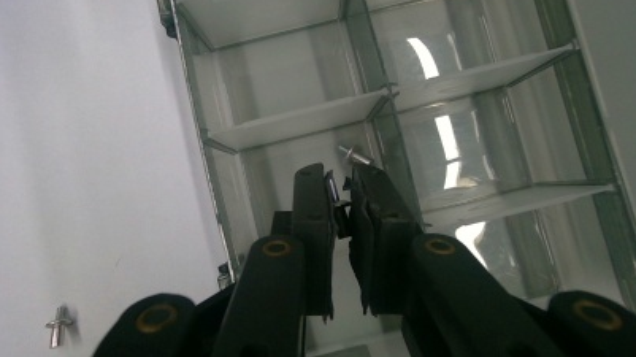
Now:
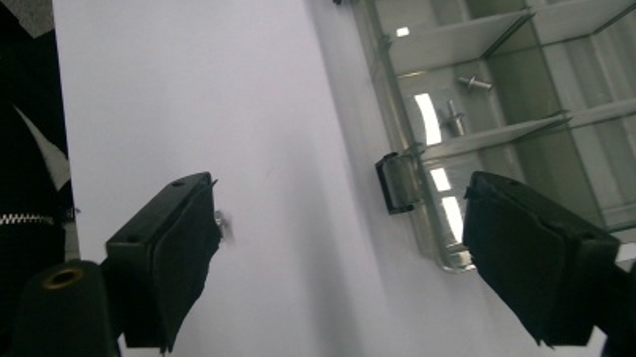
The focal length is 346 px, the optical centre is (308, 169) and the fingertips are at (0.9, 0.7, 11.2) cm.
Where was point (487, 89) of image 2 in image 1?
[366, 164]
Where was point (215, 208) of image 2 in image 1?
[59, 302]
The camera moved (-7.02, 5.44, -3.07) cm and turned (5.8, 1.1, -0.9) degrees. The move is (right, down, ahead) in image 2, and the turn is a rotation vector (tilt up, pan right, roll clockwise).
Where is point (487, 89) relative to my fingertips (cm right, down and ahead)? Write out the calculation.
In image 1: (366, 164)
Lens distortion: small
With the camera's turn undone = (366, 164) rotated by (-5.8, -1.1, 0.9) degrees = (359, 200)
Parallax in x = 359 - 487 = -128 px
Pixels from centre = 359 - 308 = 51 px
Depth = (focal length * move right - pixels from centre * move ahead) / parallax = (346 * (-7.02) - 51 * (-3.07)) / (-128) = (-2428.92 - (-156.57)) / (-128) = -2272.35 / (-128) = 17.8 cm
Right of the camera = (x - centre x) * depth / focal length = (487 - 308) * 17.8 / 346 = 9.2 cm
Down from the camera = (y - centre y) * depth / focal length = (89 - 169) * 17.8 / 346 = -4.1 cm
From the fingertips = (right, down, depth) - fingertips = (9.2, -4.1, 17.8) - (0.9, 0.7, 11.2) = (8.3, -4.8, 6.6) cm
Would closing now pinch that exact spot? no
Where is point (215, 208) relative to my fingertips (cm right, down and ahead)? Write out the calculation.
In image 1: (59, 302)
Lens distortion: small
With the camera's turn undone = (59, 302) rotated by (-5.8, -1.1, 0.9) degrees = (35, 342)
Parallax in x = 35 - 215 = -180 px
Pixels from centre = 35 - 308 = -273 px
Depth = (focal length * move right - pixels from centre * move ahead) / parallax = (346 * (-7.02) - (-273) * (-3.07)) / (-180) = (-2428.92 - 838.11) / (-180) = -3267.03 / (-180) = 18.2 cm
Right of the camera = (x - centre x) * depth / focal length = (215 - 308) * 18.2 / 346 = -4.9 cm
Down from the camera = (y - centre y) * depth / focal length = (208 - 169) * 18.2 / 346 = 2.1 cm
From the fingertips = (right, down, depth) - fingertips = (-4.9, 2.1, 18.2) - (0.9, 0.7, 11.2) = (-5.8, 1.4, 7.0) cm
Would closing now pinch that exact spot? no
